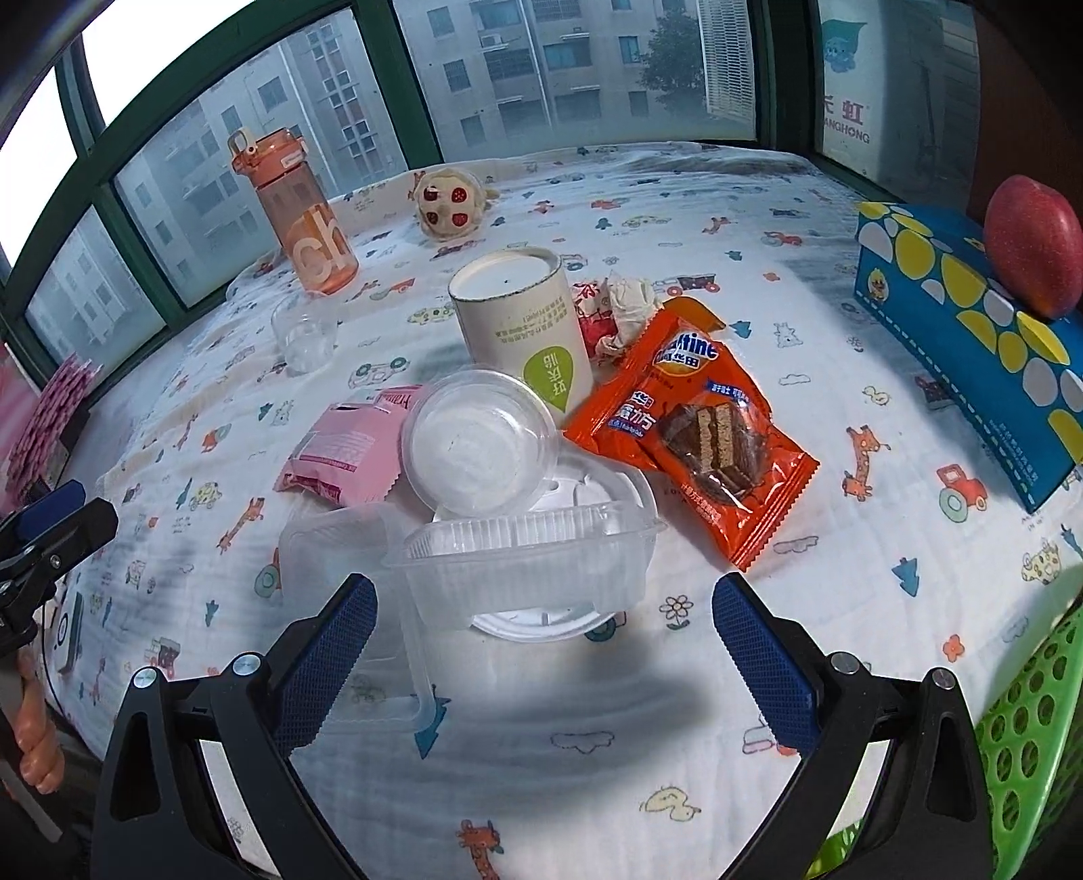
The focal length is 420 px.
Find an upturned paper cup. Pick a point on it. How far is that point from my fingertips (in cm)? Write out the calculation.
Where the fingertips would meet: at (544, 576), depth: about 12.9 cm
Upturned paper cup: at (518, 329), depth: about 16.9 cm
Forward = object depth - fingertip depth = 16.9 - 12.9 = 4.0 cm
Right of the fingertips: about -1.0 cm
Down from the fingertips: about -9.2 cm
Straight-line distance = sqrt(forward^2 + right^2 + down^2) = sqrt(4.0^2 + (-1.0)^2 + (-9.2)^2) = 10.1 cm
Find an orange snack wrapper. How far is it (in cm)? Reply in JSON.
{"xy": [697, 427], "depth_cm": 16.3}
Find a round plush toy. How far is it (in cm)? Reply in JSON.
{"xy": [447, 203], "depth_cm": 37.4}
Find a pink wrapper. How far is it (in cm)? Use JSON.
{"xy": [342, 450], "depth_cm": 19.0}
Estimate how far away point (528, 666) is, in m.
0.149
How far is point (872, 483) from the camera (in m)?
0.158
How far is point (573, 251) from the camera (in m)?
0.344
